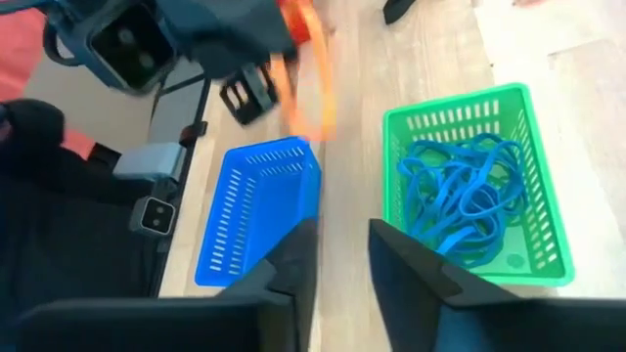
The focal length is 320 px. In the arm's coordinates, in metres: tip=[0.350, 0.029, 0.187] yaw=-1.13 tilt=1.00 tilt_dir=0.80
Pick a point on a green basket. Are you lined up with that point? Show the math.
Green basket: at (494, 110)
Spot straight below the gripper: (440, 309)
Gap right in the image ~ 0.079 m
Gap up in the image ~ 0.145 m
Image right, in the arm's axes = (cos(yaw), sin(yaw)) = (cos(-1.13), sin(-1.13)) = (0.427, -0.904)
Image up, in the arm's axes = (-sin(yaw), cos(yaw)) = (0.904, 0.427)
Move = gap right * image right + gap up * image up = 0.079 * (0.427, -0.904) + 0.145 * (0.904, 0.427) = (0.165, -0.010) m
Target = tip + move = (0.350, 0.029) + (0.165, -0.010) = (0.515, 0.019) m
Distance to move = sqrt(0.165**2 + (-0.010)**2) = 0.165 m
Lined up (within 0.02 m)? 0.165 >= 0.02, so no
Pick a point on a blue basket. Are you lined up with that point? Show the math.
Blue basket: at (266, 198)
Spot straight below the gripper: (440, 309)
Gap right in the image ~ -0.174 m
Gap up in the image ~ 0.136 m
Image right, in the arm's axes = (cos(yaw), sin(yaw)) = (cos(-1.13), sin(-1.13)) = (0.427, -0.904)
Image up, in the arm's axes = (-sin(yaw), cos(yaw)) = (0.904, 0.427)
Move = gap right * image right + gap up * image up = -0.174 * (0.427, -0.904) + 0.136 * (0.904, 0.427) = (0.049, 0.215) m
Target = tip + move = (0.350, 0.029) + (0.049, 0.215) = (0.399, 0.244) m
Distance to move = sqrt(0.049**2 + 0.215**2) = 0.221 m
Lined up (within 0.02 m)? 0.221 >= 0.02, so no
